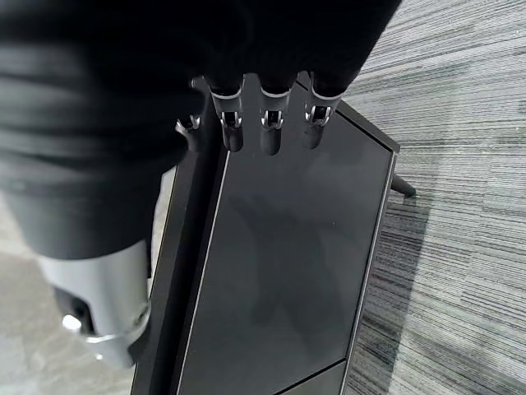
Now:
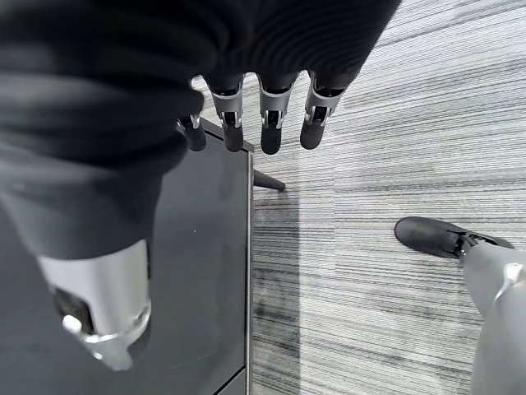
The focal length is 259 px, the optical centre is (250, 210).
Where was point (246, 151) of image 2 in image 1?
[390, 151]
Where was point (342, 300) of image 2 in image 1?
[461, 332]
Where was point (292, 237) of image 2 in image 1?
[411, 249]
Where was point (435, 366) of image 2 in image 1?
out of view
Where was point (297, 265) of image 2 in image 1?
[411, 280]
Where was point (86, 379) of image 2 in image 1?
[236, 327]
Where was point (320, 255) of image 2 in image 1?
[445, 277]
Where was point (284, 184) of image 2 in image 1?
[415, 190]
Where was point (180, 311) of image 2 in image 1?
[304, 294]
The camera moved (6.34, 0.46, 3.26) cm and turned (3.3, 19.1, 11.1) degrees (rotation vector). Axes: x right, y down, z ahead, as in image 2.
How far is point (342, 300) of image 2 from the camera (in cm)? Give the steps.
Same point in image 1: (461, 332)
Lens distortion: small
With the camera's turn undone = (461, 332) rotated by (-3.3, -19.1, -11.1) degrees = (364, 297)
Disparity in x = 364 - 342 = 22 px
Pixels from centre = 364 - 250 = 114 px
Depth = (focal length * move right - pixels from centre * move ahead) / disparity = (259 * 6.34 - 114 * 3.26) / 22 = (1642.06 - 371.64) / 22 = 1270.42 / 22 = 57.7 cm
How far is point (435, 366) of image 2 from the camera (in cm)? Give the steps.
Same point in image 1: out of view, so can't triangulate
Depth by eye: about 47.8 cm
